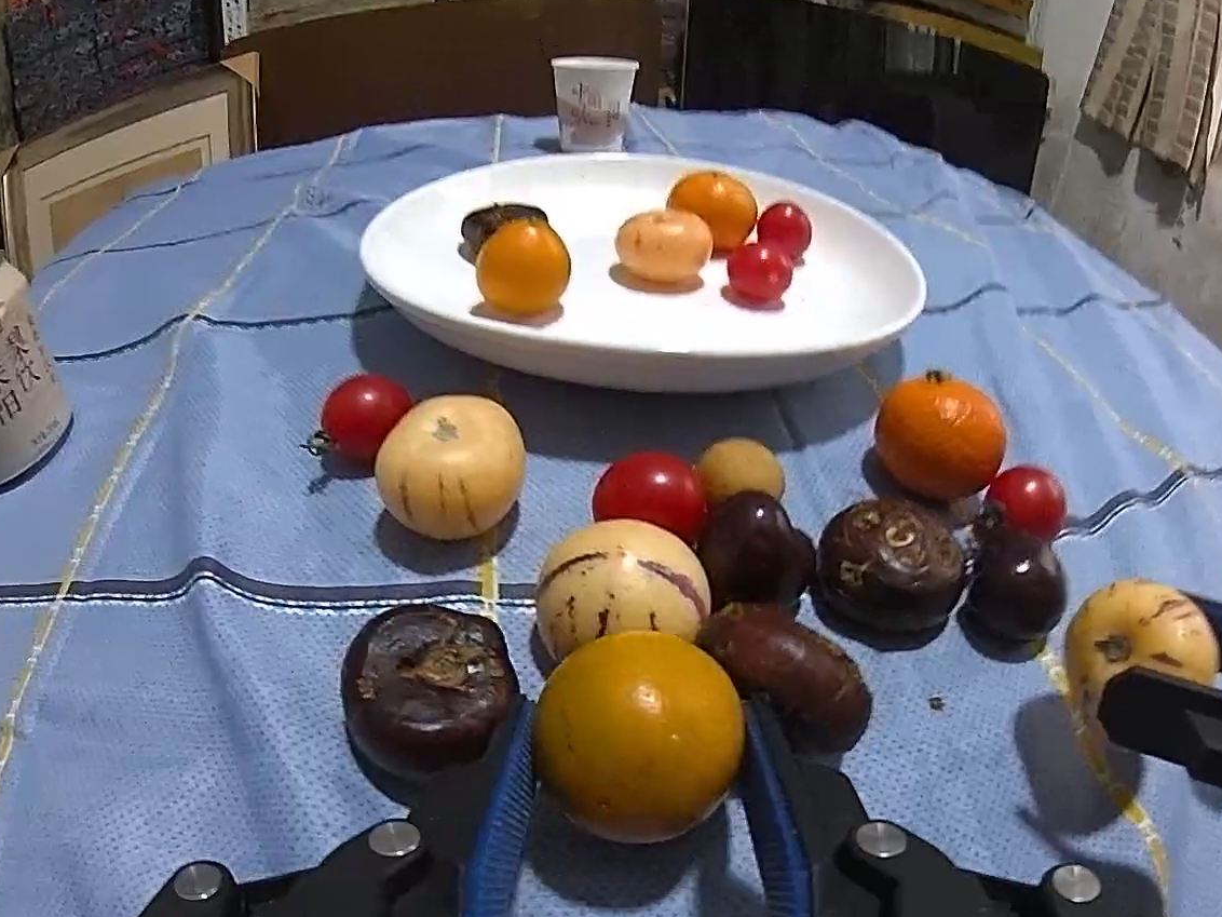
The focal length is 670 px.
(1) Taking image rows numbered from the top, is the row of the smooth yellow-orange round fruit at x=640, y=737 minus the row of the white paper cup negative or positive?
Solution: positive
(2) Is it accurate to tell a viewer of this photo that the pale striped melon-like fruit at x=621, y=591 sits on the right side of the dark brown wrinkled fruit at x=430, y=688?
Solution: yes
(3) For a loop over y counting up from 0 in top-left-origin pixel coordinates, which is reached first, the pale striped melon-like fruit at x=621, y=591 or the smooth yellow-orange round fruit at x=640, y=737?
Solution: the pale striped melon-like fruit
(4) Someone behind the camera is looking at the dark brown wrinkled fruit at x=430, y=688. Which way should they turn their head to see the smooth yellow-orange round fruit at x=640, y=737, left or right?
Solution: right
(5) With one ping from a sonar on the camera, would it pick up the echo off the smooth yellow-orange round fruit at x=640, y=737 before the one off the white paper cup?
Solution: yes
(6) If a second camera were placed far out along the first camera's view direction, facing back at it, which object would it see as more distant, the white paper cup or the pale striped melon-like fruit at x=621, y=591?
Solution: the pale striped melon-like fruit
